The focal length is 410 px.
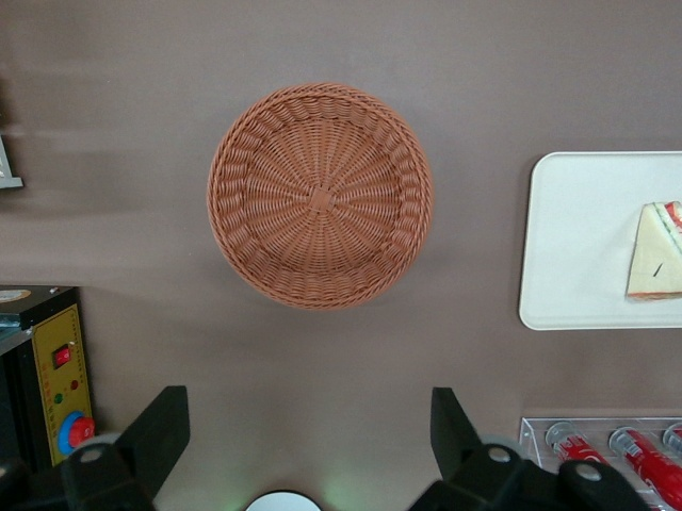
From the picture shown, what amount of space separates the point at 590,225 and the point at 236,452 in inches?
26.06

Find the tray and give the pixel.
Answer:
(566, 245)

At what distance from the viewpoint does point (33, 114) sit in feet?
1.826

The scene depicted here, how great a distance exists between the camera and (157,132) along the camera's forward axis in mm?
564

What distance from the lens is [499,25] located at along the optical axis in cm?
53.8

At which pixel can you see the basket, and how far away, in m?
[319, 196], 0.575 m

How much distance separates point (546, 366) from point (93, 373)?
71.7 centimetres

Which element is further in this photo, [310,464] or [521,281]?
[310,464]

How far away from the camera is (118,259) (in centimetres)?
60.5

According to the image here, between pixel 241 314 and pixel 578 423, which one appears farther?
pixel 578 423

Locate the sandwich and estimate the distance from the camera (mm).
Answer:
(654, 251), 576 mm

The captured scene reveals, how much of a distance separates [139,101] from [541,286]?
633 mm

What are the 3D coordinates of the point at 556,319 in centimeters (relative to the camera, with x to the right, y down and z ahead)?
(32.8, 9.1, 63.4)

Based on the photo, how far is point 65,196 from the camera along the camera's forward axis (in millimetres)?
583

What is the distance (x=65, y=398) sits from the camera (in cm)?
58.3

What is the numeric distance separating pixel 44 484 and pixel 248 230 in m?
0.492

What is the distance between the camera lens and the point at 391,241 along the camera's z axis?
579mm

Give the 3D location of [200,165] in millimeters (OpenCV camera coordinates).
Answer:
(-199, -133, 575)

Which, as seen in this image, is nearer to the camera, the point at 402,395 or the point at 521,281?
the point at 521,281

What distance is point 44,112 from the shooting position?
0.556 meters
